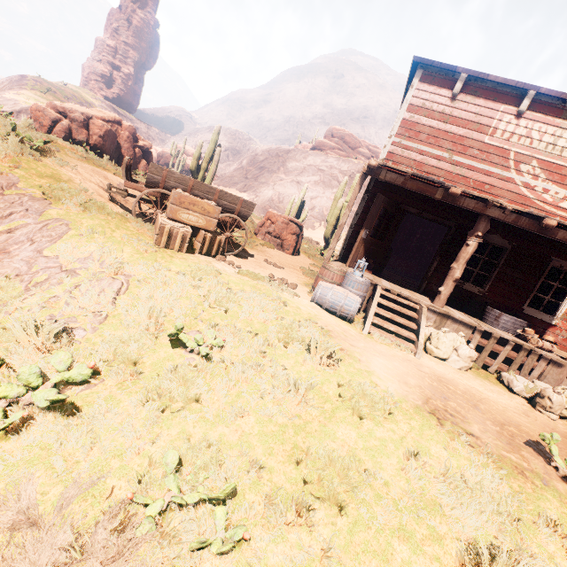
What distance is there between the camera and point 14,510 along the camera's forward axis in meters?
1.89

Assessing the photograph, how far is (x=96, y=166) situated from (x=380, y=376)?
36.1 ft

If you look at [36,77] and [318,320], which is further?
[36,77]

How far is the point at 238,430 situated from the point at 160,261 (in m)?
3.61

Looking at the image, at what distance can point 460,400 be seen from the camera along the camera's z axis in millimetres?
4750

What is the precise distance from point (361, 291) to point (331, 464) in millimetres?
4458

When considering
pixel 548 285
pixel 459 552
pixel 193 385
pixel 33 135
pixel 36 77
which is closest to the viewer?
pixel 459 552

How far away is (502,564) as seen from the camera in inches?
90.5

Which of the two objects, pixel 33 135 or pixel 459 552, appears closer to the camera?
pixel 459 552

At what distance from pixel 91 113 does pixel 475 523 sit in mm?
16361

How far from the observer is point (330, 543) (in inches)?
86.8

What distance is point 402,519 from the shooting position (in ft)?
8.39

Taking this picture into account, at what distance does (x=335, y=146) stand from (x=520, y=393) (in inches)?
1896

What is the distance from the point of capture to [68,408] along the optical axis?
2.84 metres

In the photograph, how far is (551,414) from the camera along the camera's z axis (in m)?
5.59

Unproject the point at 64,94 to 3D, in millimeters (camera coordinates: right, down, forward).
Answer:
(-28110, -24248, 36344)

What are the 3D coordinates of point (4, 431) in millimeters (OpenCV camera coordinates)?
(-2520, 1334, 2564)

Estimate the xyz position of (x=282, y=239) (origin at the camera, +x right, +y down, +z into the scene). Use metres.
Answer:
(-0.06, -1.93, 12.49)

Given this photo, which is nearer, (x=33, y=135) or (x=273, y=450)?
(x=273, y=450)

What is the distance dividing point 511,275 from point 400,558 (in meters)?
8.66

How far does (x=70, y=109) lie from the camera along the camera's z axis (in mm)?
11305

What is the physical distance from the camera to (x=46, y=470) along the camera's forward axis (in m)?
2.35

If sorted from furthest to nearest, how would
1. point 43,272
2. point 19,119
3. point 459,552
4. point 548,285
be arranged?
point 19,119, point 548,285, point 43,272, point 459,552
